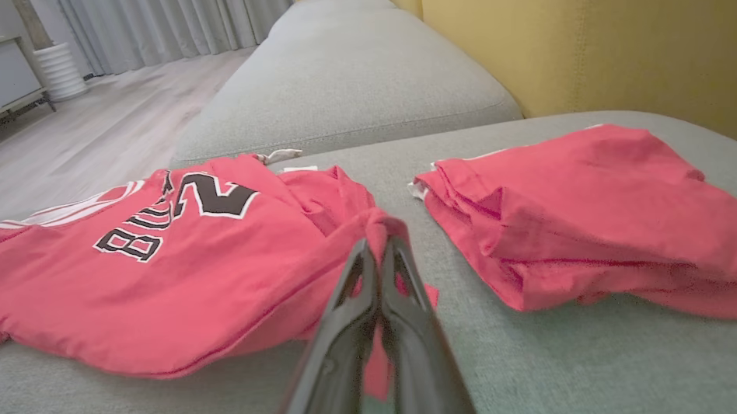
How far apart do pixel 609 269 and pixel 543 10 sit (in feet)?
1.55

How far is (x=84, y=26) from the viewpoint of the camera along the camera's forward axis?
10.627ft

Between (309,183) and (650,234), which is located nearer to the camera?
(650,234)

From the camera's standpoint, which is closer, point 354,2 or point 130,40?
point 354,2

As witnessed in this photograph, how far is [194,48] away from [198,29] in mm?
173

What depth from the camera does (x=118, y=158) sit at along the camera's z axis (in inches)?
62.61

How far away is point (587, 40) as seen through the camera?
469mm

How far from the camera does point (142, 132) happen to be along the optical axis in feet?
6.00

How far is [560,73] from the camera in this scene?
0.51 meters

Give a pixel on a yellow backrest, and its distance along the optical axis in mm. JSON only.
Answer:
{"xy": [577, 10], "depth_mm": 462}

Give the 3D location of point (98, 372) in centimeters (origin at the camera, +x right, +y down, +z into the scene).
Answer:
(-13.7, 8.4, 19.1)

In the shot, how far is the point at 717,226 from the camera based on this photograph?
0.570ft

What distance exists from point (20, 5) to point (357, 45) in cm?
306.9

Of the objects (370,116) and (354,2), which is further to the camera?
(354,2)

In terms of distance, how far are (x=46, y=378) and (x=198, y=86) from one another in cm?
255.7

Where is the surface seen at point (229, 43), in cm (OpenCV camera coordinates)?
(-121.3, -142.8, 339.9)

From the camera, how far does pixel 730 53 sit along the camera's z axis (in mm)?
463

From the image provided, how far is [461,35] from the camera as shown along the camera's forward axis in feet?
2.95
